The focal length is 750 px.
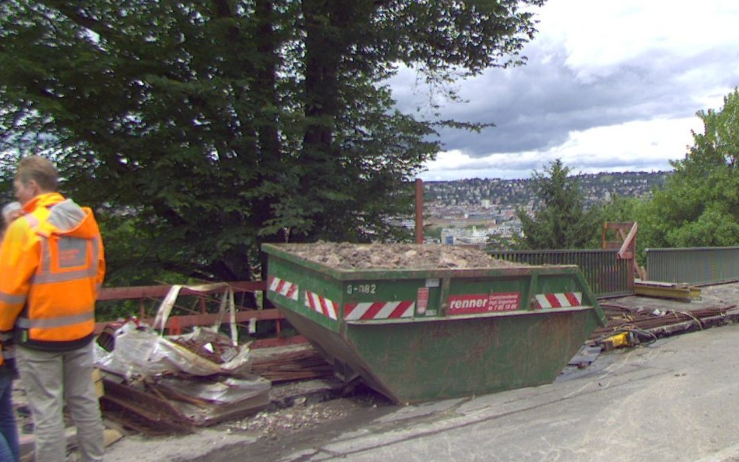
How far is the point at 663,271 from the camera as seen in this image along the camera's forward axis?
17.6 meters

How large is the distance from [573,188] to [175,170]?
32825mm

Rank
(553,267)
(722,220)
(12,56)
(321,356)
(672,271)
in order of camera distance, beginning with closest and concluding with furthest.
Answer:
(321,356), (12,56), (553,267), (672,271), (722,220)

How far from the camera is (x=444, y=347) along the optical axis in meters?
7.04

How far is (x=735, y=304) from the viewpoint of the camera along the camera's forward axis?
14.7 m

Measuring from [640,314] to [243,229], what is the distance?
21.2ft

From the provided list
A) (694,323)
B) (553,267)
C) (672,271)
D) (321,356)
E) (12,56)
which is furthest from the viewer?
(672,271)

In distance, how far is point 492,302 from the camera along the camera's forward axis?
7.28m

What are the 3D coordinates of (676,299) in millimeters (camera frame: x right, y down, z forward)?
(6574, 1425, 15281)

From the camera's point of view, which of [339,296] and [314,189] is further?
[314,189]

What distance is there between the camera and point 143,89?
35.4 feet

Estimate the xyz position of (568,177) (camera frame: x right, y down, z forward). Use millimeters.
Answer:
(11486, -2980, 41974)

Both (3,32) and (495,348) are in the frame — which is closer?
(495,348)

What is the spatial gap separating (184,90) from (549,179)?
33536 millimetres

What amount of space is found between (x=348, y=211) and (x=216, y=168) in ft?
8.65

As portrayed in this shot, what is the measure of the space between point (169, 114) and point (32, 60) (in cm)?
171

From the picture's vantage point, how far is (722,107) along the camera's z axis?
1511 inches

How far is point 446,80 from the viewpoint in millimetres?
17496

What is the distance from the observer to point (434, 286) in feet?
22.6

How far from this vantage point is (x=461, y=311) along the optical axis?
7059 millimetres

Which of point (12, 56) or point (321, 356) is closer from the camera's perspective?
point (321, 356)

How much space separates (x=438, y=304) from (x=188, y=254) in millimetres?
5817

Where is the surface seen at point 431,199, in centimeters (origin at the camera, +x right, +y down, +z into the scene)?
(133, -62, 1561)
